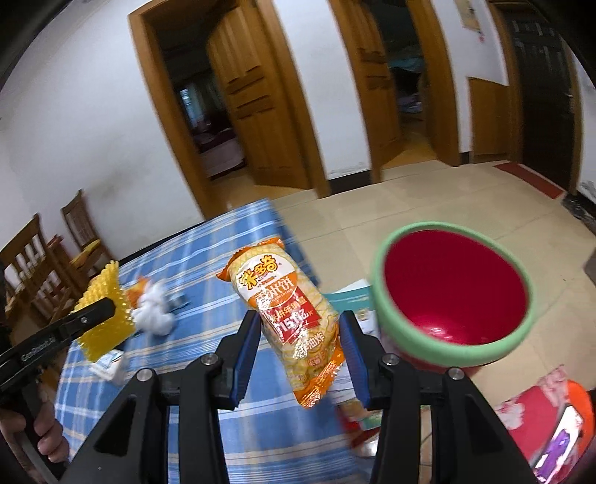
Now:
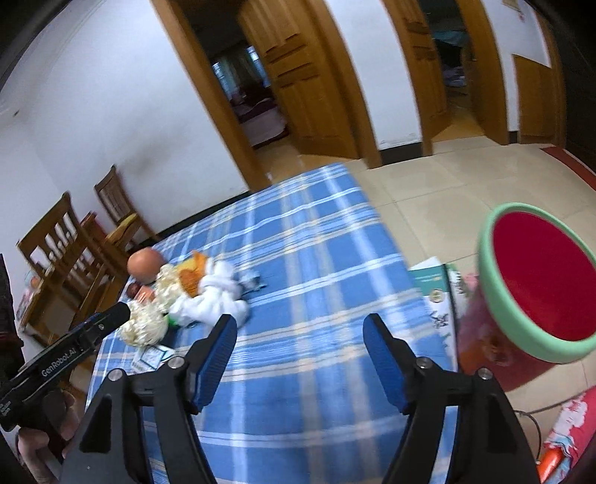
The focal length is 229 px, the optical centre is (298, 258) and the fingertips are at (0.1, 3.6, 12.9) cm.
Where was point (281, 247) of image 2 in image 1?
[205, 273]
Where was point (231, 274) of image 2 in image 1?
[164, 294]
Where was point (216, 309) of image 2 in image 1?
[148, 320]
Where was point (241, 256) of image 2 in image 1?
[176, 281]
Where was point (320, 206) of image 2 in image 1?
[239, 239]
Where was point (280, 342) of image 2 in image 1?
[193, 344]
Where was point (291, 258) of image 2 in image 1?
[210, 282]
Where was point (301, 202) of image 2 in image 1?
[226, 236]
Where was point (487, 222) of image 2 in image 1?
[383, 243]
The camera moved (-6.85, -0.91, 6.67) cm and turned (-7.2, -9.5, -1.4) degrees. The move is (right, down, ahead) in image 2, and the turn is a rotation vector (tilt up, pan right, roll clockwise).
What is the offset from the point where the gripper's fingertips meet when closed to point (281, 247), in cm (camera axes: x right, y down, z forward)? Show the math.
Match in image 1: (205, 273)
Lens distortion: too large to triangulate
Estimated depth ≈ 29.9 cm
Right of the camera = (x - centre x) × depth / focal length = (281 - 298) × 29.9 / 229 = -2.2 cm
Down from the camera = (y - centre y) × depth / focal length = (247 - 258) × 29.9 / 229 = -1.4 cm
From the fingertips = (right, down, depth) - fingertips = (-2.2, -1.4, 29.9) - (0.1, 3.6, 12.9) = (-2.3, -5.0, 17.0) cm
Would the fingertips close on that exact spot? no
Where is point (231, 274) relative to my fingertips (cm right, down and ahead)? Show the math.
Match in image 1: (164, 294)
Lens distortion: too large to triangulate
Estimated depth ≈ 24.1 cm
Right of the camera ≈ -7.3 cm
Down from the camera ≈ 1.7 cm
From the fingertips = (right, down, depth) - fingertips = (-7.3, 1.7, 24.1) - (0.1, 3.6, 12.9) = (-7.4, -1.9, 11.2) cm
Would the fingertips close on that exact spot? no
